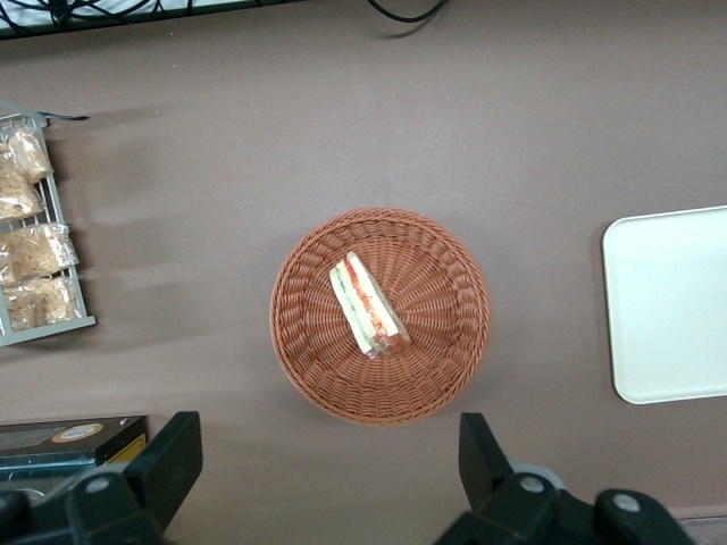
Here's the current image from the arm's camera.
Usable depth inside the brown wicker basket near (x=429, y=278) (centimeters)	4
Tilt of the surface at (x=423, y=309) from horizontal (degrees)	2
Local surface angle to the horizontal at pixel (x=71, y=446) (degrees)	88
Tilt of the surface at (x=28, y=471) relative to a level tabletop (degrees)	11
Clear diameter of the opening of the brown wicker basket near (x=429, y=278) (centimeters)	27
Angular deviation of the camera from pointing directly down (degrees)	4
